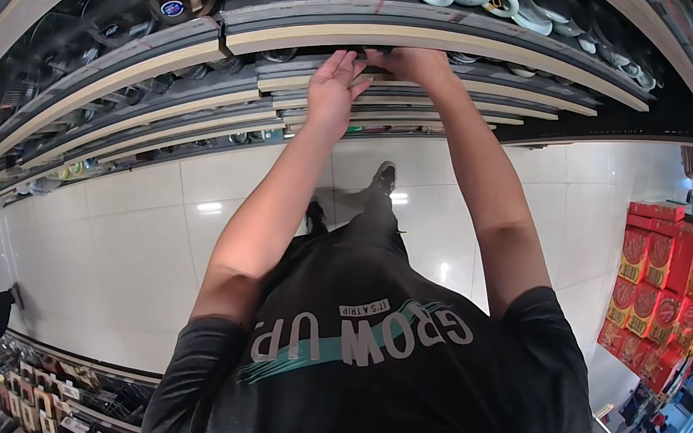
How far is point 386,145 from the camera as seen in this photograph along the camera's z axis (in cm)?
132.4

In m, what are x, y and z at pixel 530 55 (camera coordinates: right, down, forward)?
(0.296, -0.258, 0.328)

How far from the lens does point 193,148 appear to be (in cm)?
114.8

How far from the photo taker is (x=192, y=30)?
23.9cm

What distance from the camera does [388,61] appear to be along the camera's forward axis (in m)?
0.367

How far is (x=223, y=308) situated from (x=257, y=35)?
30.7 centimetres

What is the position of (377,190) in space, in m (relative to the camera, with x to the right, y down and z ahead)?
(0.144, -0.120, 1.304)

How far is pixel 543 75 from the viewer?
46.7cm

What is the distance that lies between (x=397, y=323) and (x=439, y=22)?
0.362 meters

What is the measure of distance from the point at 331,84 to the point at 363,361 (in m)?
0.331

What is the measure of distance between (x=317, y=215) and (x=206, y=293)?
3.475 feet

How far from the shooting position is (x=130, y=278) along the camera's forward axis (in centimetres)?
139.4

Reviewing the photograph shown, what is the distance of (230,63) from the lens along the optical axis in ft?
1.417

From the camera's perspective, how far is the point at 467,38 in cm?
27.8

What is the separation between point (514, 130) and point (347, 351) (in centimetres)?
120.4

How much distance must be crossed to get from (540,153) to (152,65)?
1.938 meters

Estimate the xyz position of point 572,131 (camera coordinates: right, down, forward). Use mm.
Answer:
(897, -343, 817)

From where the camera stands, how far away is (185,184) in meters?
1.300
